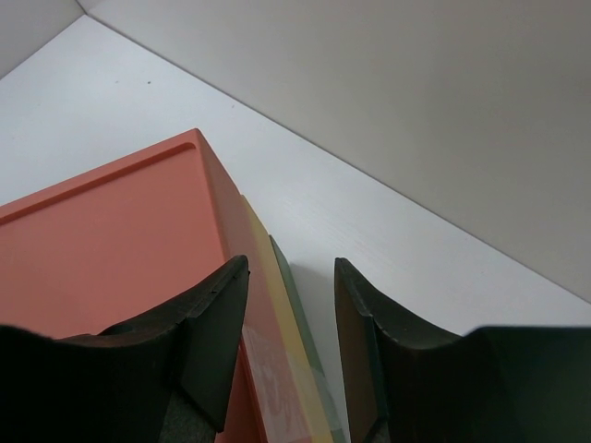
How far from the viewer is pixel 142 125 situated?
51.3 centimetres

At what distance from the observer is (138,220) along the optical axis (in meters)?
0.161

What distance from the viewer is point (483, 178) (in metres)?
0.278

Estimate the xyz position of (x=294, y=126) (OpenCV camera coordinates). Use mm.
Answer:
(-12, -112, 441)

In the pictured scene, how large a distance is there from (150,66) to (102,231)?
49.4 cm

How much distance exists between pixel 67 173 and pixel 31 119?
155 millimetres

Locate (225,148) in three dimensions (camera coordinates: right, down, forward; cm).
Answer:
(-10.0, -9.0, 46.3)

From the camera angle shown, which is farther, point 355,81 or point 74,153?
point 74,153

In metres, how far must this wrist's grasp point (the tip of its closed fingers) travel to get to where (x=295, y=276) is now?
0.228

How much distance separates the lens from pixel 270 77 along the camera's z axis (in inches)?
15.12

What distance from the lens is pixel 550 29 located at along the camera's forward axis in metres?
0.160

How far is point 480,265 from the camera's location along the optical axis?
0.343 metres

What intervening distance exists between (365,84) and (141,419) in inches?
10.71

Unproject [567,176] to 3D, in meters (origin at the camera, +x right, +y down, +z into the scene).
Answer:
(0.162, -0.026, 0.221)

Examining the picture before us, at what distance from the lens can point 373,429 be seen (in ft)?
0.242

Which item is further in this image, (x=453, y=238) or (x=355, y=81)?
(x=453, y=238)

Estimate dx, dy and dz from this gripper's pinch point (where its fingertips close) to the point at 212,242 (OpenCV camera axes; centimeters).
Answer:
(-3.3, -0.9, 0.5)

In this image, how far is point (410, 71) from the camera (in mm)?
239

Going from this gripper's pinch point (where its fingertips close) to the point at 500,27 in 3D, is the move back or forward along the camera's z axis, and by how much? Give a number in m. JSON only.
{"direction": "forward", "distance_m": 0.025}

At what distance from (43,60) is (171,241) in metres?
0.693

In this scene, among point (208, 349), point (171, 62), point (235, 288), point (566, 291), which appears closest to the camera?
point (208, 349)

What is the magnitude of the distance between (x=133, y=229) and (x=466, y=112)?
0.209 m

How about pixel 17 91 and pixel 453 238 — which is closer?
pixel 453 238

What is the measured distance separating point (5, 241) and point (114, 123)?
40.8cm

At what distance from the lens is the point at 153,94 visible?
1.757ft

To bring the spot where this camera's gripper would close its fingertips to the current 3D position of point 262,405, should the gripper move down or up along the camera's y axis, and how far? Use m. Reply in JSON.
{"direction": "down", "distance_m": 0.049}

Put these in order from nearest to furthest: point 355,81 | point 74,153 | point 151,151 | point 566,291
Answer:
point 151,151 < point 355,81 < point 566,291 < point 74,153
